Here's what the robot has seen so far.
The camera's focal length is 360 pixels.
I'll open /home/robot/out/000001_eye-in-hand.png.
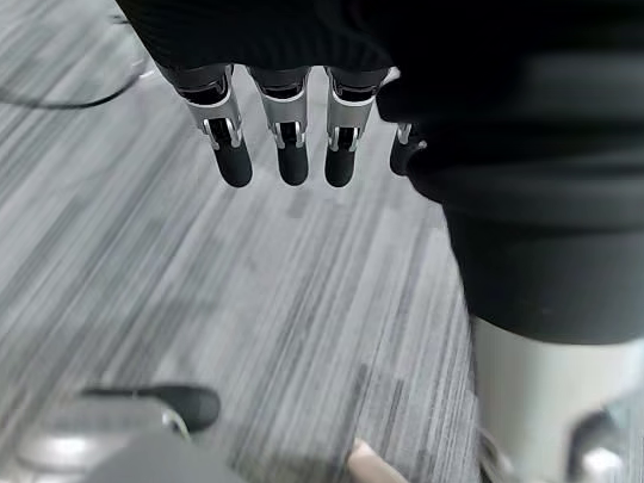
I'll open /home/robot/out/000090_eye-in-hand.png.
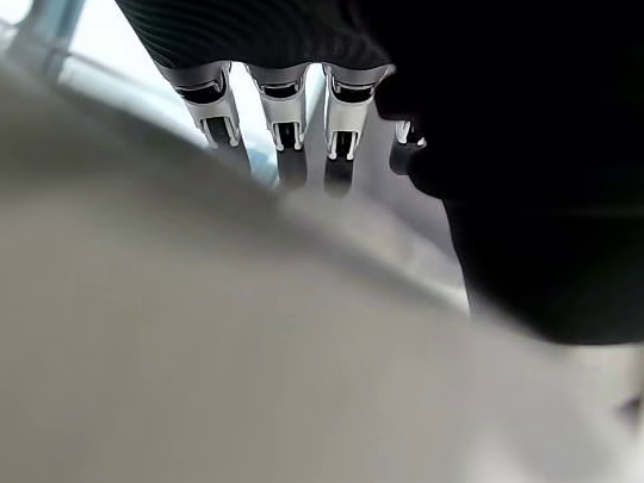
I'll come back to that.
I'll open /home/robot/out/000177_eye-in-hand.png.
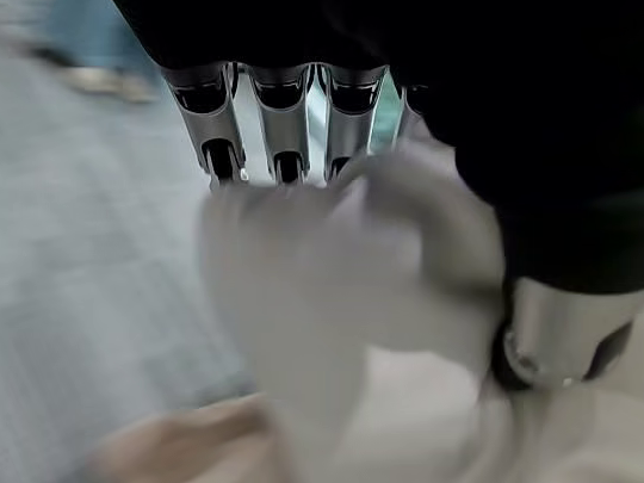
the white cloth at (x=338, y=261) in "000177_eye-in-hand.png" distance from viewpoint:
10 cm
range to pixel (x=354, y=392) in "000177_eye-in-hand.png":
9 cm
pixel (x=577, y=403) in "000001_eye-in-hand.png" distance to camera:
8 cm
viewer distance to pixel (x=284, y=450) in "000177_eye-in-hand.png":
11 cm
